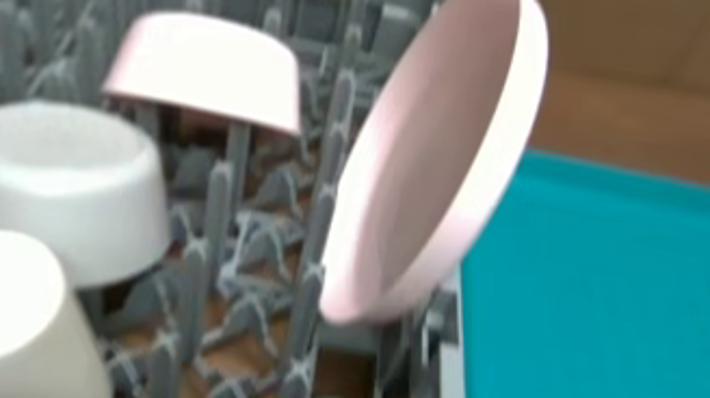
Input: What distance separates pixel column 107, row 228 from the camera?
[A] 0.192 m
[B] 0.293 m
Output: B
Input: Checking: how far is pixel column 652, row 76 from my camera right now?
[A] 0.339 m
[B] 0.685 m
Output: B
Input: Pixel column 600, row 104 vs pixel column 366, row 223: is the first one nearer the camera?
[A] No
[B] Yes
Output: A
Input: What's the distance to pixel column 141, row 3 from the camera position?
[A] 0.332 m
[B] 0.526 m
[C] 0.833 m
[D] 0.210 m
Output: B
Input: Camera distance of pixel column 550, row 76?
[A] 0.660 m
[B] 0.146 m
[C] 0.310 m
[D] 0.069 m
Output: A
Input: How much is the distance from pixel column 141, row 3 to pixel column 107, row 228?
[A] 0.534 m
[B] 0.288 m
Output: B
Input: Pixel column 265, row 286 is how far from the camera?
[A] 0.240 m
[B] 0.389 m
Output: B
